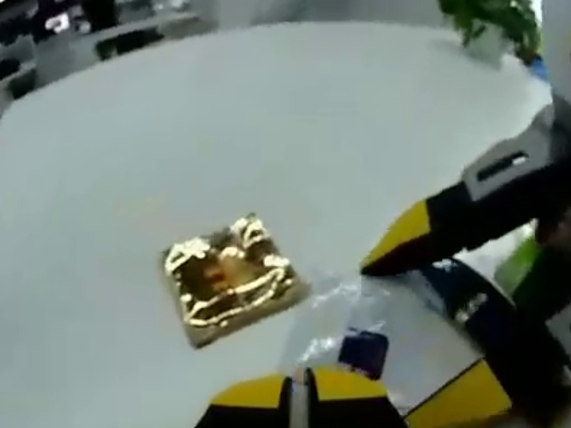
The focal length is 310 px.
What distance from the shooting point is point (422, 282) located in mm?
152

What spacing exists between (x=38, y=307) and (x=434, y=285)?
0.237m

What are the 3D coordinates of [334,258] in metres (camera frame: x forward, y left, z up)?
(0.170, -0.028, -0.025)

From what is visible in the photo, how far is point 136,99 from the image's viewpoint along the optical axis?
0.386 m

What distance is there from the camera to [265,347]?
131 millimetres

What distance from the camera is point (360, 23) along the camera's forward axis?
105.8 centimetres

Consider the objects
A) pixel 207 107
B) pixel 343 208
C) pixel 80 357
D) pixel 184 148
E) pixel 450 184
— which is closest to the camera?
pixel 80 357

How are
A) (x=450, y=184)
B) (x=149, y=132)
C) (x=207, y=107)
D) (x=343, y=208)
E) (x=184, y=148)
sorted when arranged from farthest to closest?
(x=207, y=107), (x=149, y=132), (x=184, y=148), (x=450, y=184), (x=343, y=208)

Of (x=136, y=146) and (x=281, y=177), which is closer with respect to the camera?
(x=281, y=177)

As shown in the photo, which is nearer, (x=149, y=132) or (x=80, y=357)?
(x=80, y=357)

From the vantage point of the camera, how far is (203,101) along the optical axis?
35.3cm

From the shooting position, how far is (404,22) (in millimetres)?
2211

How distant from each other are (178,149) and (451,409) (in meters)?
0.273

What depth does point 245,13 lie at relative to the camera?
2.346 meters

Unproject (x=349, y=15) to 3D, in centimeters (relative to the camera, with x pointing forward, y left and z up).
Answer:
(259.5, -63.2, 201.6)

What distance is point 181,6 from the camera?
349.5 cm

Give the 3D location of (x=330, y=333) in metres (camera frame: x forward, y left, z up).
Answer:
(0.136, -0.021, -0.056)

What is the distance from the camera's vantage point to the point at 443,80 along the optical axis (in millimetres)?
460

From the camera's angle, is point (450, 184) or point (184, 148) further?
point (184, 148)

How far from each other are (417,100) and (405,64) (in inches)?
8.74

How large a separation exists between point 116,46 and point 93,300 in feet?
11.145

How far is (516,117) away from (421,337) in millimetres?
432

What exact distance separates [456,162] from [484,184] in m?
0.151
